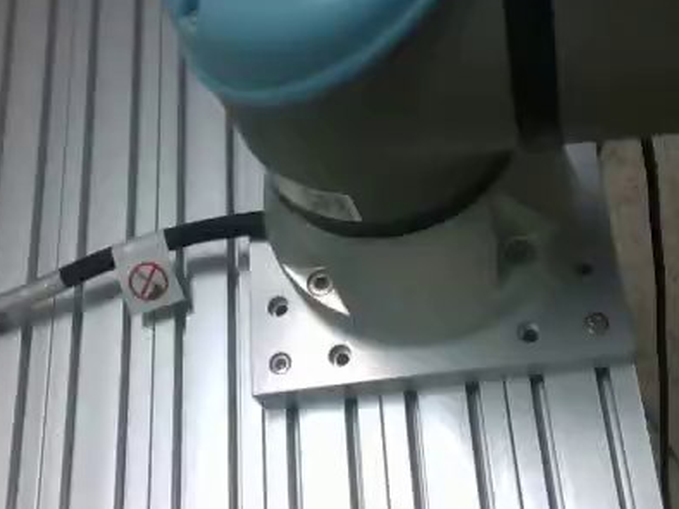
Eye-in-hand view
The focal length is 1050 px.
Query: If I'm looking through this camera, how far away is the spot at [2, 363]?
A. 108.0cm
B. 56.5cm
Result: B.
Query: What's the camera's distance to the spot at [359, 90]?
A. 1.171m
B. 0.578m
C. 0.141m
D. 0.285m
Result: D.
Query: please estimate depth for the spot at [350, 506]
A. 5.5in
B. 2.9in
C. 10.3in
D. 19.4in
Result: D.
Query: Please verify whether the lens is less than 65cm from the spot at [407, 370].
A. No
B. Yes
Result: B.
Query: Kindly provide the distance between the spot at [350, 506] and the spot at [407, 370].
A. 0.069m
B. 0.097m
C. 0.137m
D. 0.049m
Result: A.
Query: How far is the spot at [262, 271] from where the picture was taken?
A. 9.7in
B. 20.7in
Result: B.
